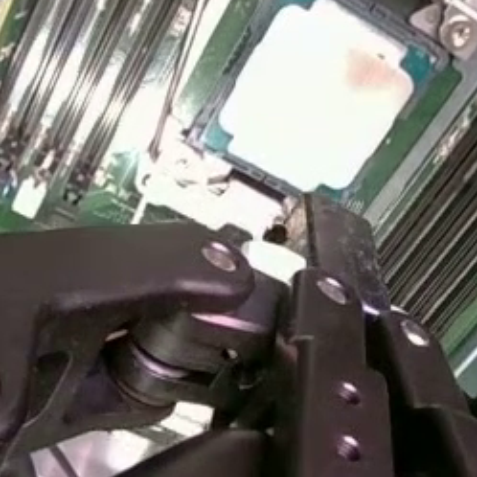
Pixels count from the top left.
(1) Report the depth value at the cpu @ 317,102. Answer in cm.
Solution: 20.7 cm.
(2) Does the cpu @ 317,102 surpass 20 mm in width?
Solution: Yes.
